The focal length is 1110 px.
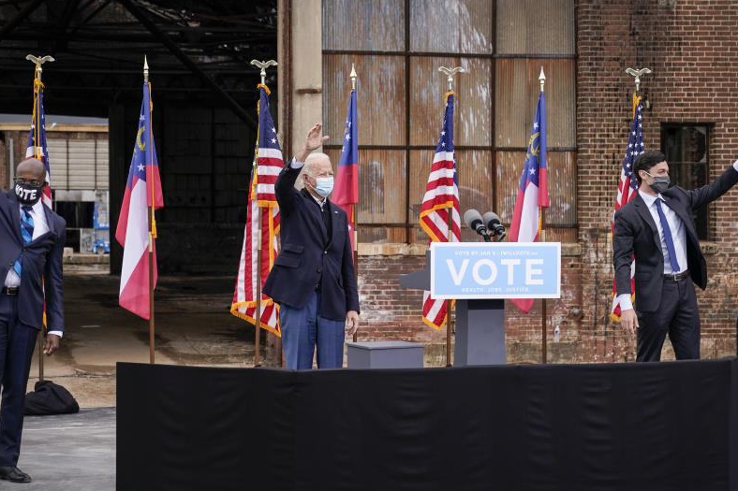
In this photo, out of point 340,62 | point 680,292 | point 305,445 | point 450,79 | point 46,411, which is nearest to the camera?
point 305,445

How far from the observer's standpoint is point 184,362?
51.1 ft

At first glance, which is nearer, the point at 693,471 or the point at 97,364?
the point at 693,471

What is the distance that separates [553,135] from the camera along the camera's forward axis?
51.5ft

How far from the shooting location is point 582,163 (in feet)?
51.2

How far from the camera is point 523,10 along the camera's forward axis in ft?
51.4

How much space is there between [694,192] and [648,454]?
9.29 ft

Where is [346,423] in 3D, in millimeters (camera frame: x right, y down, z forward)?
(-114, 918, 5693)

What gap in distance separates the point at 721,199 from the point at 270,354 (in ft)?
22.1

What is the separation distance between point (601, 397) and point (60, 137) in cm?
4912

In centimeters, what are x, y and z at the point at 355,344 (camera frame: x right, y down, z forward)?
(-9, 63, 702)

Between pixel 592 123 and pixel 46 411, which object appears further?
pixel 592 123

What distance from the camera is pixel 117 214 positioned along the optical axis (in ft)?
128

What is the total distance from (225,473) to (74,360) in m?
10.6

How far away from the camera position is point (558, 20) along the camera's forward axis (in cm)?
1570

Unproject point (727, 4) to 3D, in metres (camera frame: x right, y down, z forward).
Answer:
(5.04, -3.40, 15.74)

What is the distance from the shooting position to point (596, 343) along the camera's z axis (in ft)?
51.1

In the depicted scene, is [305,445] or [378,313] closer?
[305,445]

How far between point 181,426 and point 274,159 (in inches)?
286

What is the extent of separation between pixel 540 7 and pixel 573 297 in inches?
162

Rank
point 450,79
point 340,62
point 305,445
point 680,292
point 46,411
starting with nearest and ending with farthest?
point 305,445 < point 680,292 < point 46,411 < point 450,79 < point 340,62

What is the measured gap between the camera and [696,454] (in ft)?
20.5

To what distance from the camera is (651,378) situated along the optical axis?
6.16 meters
